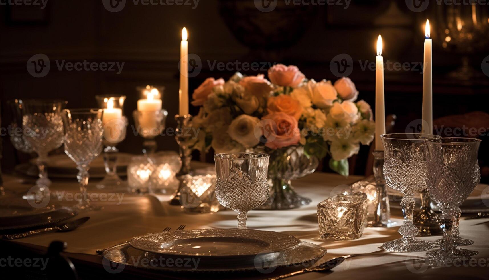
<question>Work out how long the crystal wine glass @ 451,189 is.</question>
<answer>0.17 meters</answer>
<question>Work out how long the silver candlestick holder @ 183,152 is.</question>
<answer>0.16 meters</answer>
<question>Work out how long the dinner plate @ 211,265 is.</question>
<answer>0.29 meters</answer>
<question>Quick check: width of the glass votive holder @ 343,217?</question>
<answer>0.07 meters</answer>
